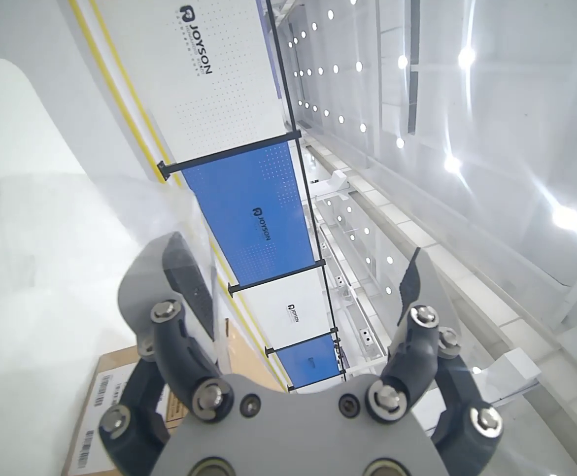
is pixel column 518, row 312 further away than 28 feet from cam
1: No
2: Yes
1
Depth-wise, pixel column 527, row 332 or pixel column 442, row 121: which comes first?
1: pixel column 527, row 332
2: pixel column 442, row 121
1
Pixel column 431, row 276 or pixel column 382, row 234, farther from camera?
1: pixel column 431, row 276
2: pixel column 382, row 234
2
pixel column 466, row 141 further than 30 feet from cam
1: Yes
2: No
2
